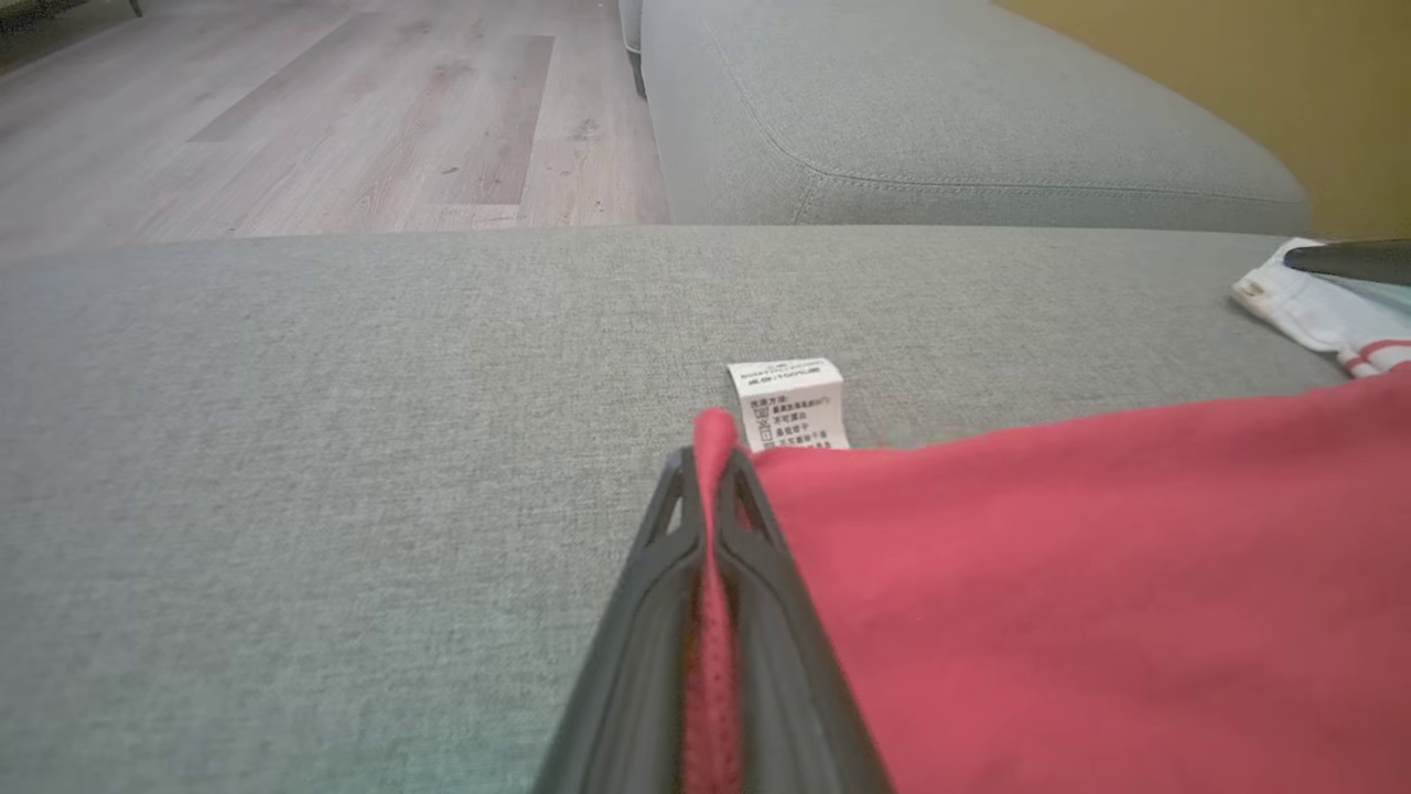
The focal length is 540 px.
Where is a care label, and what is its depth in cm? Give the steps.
Location: (788, 401)
Edges: (740, 409), (841, 402)
Size in the image = √((841 - 740)² + (409 - 402)²) = 101 px
Real size ≈ 2.7 cm
Distance = focal length × real size / size in the image = 540 × 2.7 / 101 = 14.4 cm
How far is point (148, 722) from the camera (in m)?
0.087
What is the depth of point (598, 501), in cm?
12.3
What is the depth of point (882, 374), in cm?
15.9
